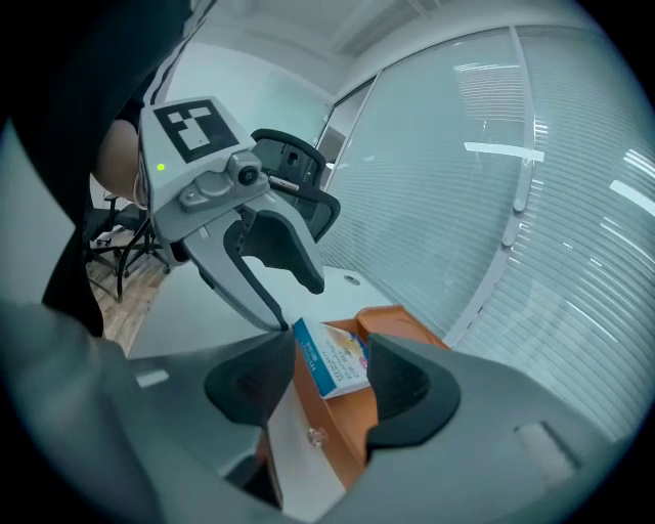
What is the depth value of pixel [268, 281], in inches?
15 in.
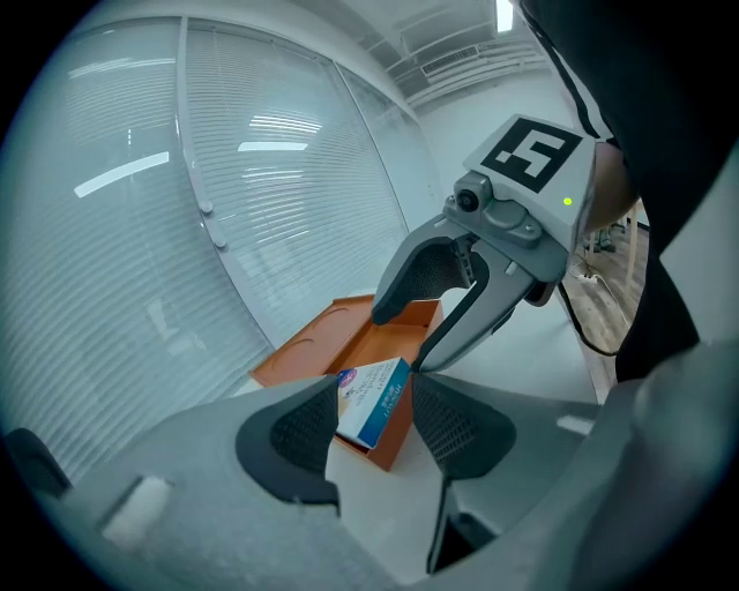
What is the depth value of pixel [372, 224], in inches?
35 in.
